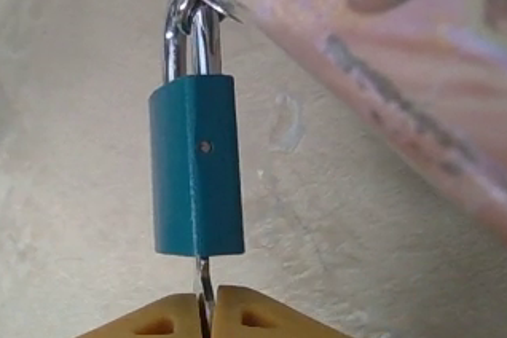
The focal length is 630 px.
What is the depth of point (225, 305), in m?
0.085
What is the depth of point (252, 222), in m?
0.142
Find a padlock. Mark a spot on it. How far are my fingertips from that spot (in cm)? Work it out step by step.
Where the fingertips would meet: pixel (209, 321), depth ≈ 9.4 cm
Padlock: pixel (193, 110), depth ≈ 8.4 cm
Forward = object depth − fingertip depth = 8.4 − 9.4 = -1.0 cm
Right of the fingertips ≈ -0.2 cm
Down from the fingertips ≈ -3.2 cm
Distance = √(forward² + right² + down²) = √((-1.0)² + (-0.2)² + (-3.2)²) = 3.4 cm
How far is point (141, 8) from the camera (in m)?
0.201
